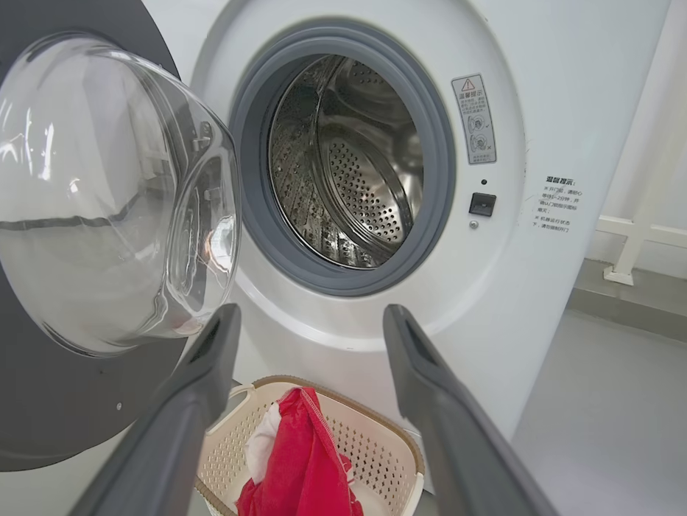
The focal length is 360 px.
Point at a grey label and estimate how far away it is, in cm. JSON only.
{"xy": [474, 119], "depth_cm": 33.8}
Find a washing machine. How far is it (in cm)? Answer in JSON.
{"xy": [566, 88], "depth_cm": 27.7}
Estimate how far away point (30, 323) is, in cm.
25.2
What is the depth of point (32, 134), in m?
0.236
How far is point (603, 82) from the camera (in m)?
0.263
